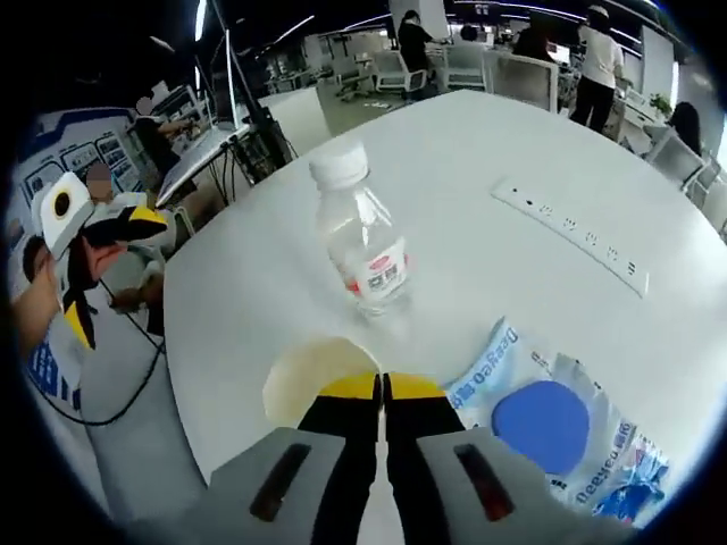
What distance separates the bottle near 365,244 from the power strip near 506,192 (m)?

about 0.29 meters

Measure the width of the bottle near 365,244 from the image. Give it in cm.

about 4 centimeters

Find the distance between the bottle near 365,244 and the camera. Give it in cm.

about 15 centimeters

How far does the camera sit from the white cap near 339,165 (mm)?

about 115 millimeters

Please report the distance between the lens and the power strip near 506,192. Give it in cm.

about 32 centimeters

